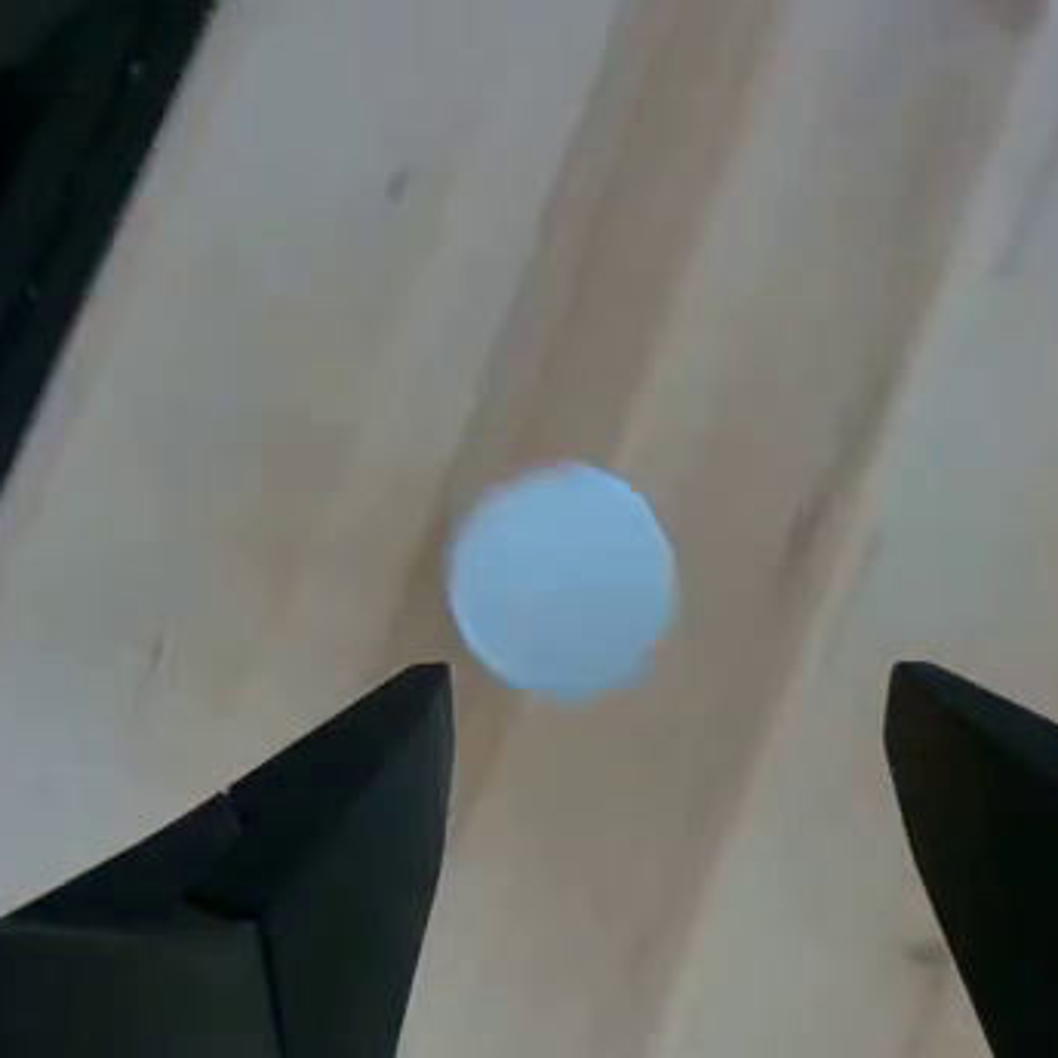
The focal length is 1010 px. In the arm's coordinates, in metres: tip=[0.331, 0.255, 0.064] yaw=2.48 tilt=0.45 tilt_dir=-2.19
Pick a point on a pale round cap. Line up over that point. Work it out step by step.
Pale round cap: pixel (564, 579)
Where the gripper would land: (666, 693)
Gap right in the image ≈ -0.014 m
Gap up in the image ≈ 0.015 m
Image right, in the arm's axes = (cos(yaw), sin(yaw)) = (cos(2.48), sin(2.48)) = (-0.789, 0.614)
Image up, in the arm's axes = (-sin(yaw), cos(yaw)) = (-0.614, -0.789)
Move = gap right · image right + gap up · image up = -0.014 · (-0.789, 0.614) + 0.015 · (-0.614, -0.789) = (0.002, -0.020) m
New position = tip + move = (0.331, 0.255) + (0.002, -0.020) = (0.333, 0.235) m
Distance to move = √(0.002² + (-0.020)²) = 0.02010 m
Lined up already (within 0.02 m)? 0.02010 ≥ 0.02, so no
